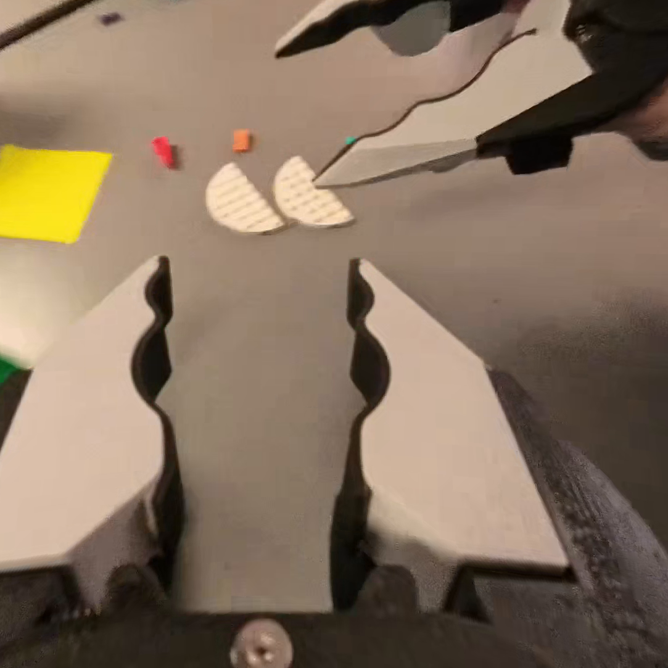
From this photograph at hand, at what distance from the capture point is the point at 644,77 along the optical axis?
17.3cm

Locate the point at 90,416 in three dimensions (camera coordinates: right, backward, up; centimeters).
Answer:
(-4.1, -7.8, -1.3)

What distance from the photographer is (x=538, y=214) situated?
0.318 m

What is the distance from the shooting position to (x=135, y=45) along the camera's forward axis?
379 millimetres

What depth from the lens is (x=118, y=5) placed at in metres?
0.402

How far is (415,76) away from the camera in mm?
374

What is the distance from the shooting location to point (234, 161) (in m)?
0.325

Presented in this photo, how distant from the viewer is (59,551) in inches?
2.35

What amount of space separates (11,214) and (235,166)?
0.149 m

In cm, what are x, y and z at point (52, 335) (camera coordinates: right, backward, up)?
(-15.9, -25.7, 0.0)

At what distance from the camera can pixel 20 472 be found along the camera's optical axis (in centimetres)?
6.8

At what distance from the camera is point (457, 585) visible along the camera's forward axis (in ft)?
0.222

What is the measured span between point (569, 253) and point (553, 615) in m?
0.276

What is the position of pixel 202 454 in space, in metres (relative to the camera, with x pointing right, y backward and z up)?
(-0.066, -0.236, -0.057)
